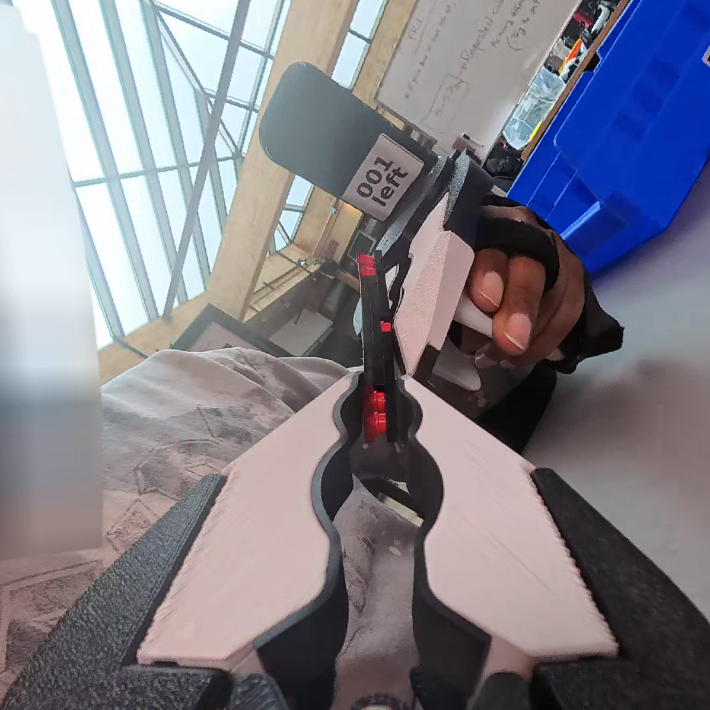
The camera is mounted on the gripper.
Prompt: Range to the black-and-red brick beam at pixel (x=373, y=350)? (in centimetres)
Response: Depth: 15.5 centimetres.

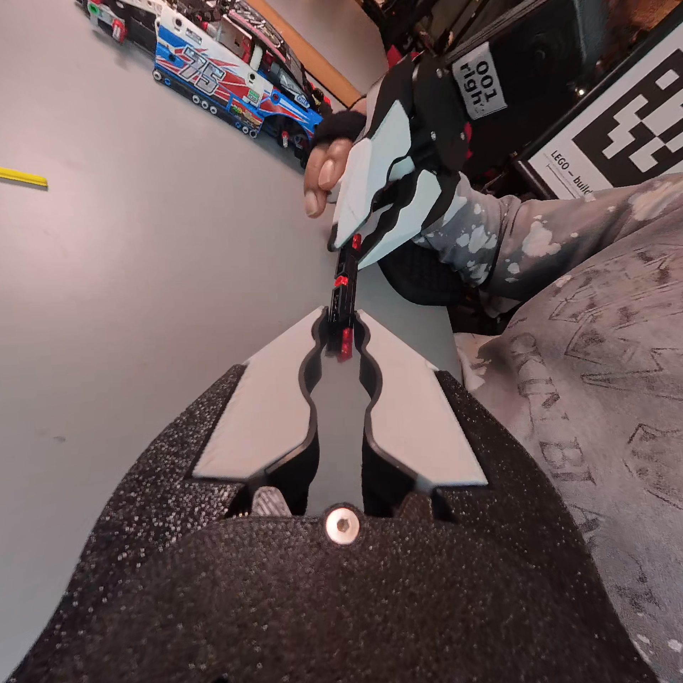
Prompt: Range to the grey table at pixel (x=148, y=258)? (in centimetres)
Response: Depth: 17.9 centimetres.

